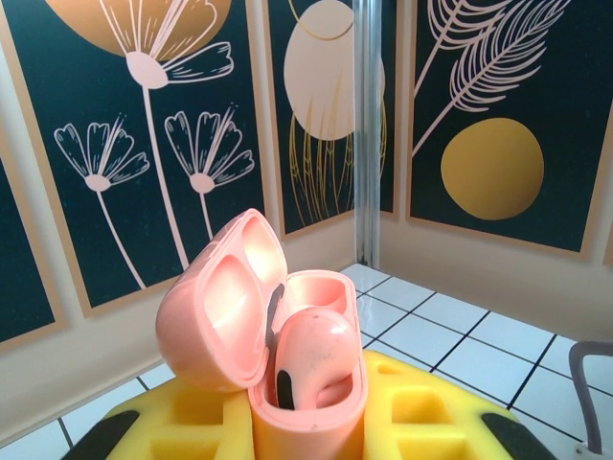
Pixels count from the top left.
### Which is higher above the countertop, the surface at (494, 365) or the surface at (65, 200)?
Of the surface at (494, 365) and the surface at (65, 200), the surface at (65, 200) is higher.

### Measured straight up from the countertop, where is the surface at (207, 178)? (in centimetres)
Relative to the countertop, the height of the surface at (207, 178) is 25.2 centimeters.

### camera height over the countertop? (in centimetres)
The camera is 37.3 centimeters above the countertop.

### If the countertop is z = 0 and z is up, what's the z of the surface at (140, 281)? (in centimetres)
Measured up from the countertop, the surface at (140, 281) is at 12.5 centimeters.

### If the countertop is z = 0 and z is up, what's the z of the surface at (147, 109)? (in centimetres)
Measured up from the countertop, the surface at (147, 109) is at 36.1 centimeters.

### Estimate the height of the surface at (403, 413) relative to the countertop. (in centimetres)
Measured up from the countertop, the surface at (403, 413) is at 31.5 centimeters.

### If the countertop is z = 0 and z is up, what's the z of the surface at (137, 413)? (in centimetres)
Relative to the countertop, the height of the surface at (137, 413) is 32.4 centimeters.

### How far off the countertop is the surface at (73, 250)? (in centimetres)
The surface at (73, 250) is 19.9 centimeters above the countertop.

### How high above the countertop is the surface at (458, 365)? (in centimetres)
Measured up from the countertop, the surface at (458, 365) is at 0.0 centimeters.

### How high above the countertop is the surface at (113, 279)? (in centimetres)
Measured up from the countertop, the surface at (113, 279) is at 14.3 centimeters.

